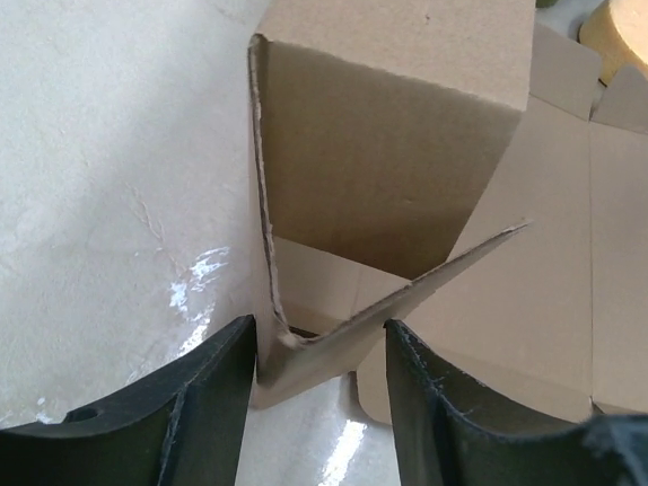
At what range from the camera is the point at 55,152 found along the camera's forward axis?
0.253 metres

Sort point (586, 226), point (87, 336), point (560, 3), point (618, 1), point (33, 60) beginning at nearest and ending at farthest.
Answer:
point (87, 336)
point (33, 60)
point (586, 226)
point (618, 1)
point (560, 3)

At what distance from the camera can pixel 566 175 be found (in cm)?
36.3

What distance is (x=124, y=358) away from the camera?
22.4 centimetres

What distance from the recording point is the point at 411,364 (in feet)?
0.326

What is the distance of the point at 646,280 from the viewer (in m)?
0.344

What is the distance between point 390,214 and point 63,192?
0.202 m

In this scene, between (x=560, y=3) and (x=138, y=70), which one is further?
(x=560, y=3)

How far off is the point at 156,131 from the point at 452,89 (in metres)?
0.226

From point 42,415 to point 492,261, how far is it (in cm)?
27.9

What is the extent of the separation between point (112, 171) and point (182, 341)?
0.106 m

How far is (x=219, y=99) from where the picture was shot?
29.5 centimetres

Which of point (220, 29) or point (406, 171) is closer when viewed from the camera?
point (406, 171)

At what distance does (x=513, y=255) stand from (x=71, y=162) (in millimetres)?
292

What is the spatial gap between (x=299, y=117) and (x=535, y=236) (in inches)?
10.96

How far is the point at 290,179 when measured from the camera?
0.127 metres

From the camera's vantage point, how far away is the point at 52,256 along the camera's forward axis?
9.15 inches

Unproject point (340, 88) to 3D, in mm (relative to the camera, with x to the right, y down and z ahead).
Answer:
(4, -34, 98)

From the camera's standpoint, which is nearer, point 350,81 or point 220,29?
point 350,81

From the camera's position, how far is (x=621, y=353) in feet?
1.019

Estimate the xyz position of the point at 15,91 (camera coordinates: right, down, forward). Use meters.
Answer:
(-0.176, -0.086, 0.260)

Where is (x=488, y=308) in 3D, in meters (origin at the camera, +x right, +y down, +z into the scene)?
(0.112, 0.045, 0.293)

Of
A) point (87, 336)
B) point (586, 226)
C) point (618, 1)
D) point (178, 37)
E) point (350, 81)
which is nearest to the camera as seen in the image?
point (350, 81)
